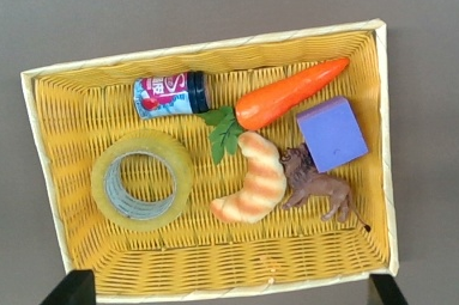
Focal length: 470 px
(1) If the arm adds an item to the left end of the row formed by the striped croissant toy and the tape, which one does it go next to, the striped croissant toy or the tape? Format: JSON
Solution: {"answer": "the tape"}
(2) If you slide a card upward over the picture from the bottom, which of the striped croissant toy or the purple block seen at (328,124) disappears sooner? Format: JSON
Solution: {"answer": "the striped croissant toy"}
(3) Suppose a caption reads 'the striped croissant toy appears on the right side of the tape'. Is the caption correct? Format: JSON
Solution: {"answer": "yes"}
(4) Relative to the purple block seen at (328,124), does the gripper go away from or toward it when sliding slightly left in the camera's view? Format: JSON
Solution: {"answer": "away from"}
